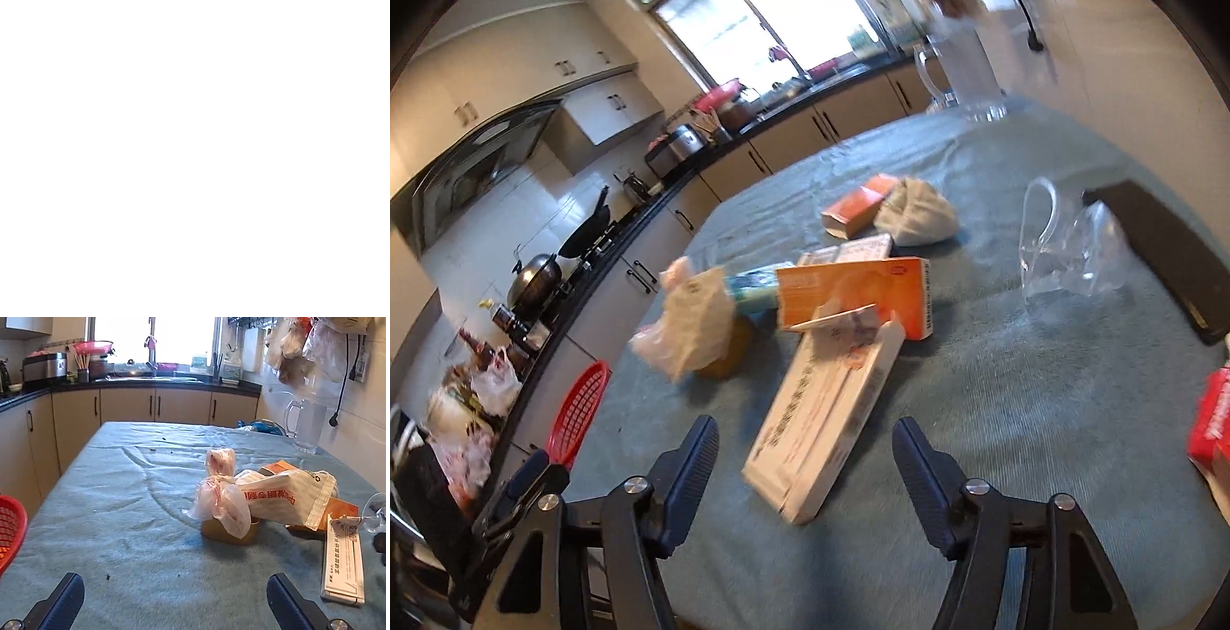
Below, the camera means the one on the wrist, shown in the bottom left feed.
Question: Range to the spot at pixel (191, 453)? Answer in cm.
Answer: about 49.3 cm

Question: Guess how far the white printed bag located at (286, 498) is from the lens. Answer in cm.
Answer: about 22.1 cm

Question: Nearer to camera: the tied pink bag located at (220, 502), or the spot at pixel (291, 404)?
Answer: the tied pink bag located at (220, 502)

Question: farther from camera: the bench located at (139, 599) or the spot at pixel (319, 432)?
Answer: the spot at pixel (319, 432)

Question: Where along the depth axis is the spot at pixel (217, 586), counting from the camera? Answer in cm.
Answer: about 19.6 cm

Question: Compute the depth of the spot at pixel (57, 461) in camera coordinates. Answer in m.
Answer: about 1.599 m

